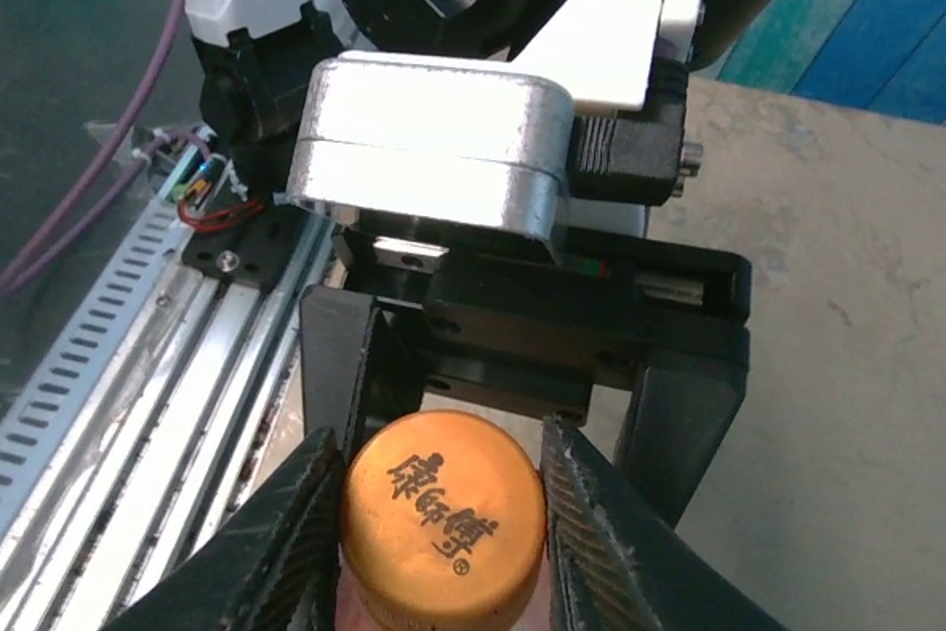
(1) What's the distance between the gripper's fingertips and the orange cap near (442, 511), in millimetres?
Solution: The orange cap near (442, 511) is located 11 mm from the end effector's fingertips.
